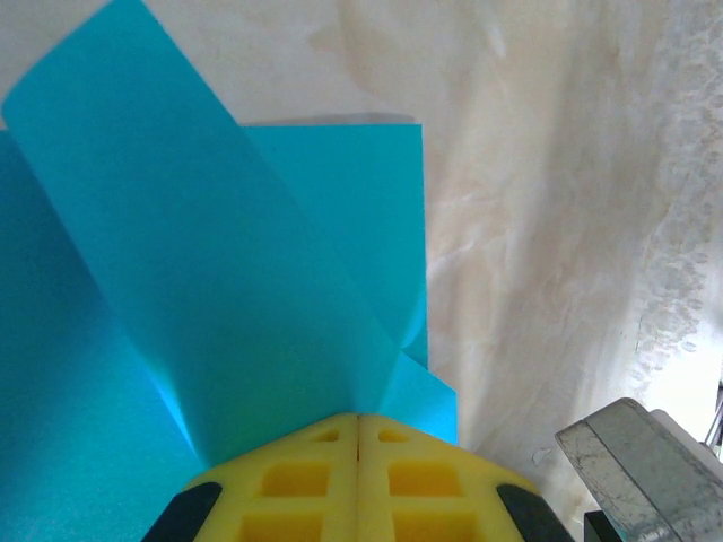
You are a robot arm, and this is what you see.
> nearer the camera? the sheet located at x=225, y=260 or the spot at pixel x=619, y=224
Closer: the sheet located at x=225, y=260
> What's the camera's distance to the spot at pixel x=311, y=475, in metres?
Close to 0.072 m.
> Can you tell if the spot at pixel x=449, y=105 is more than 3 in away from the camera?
yes
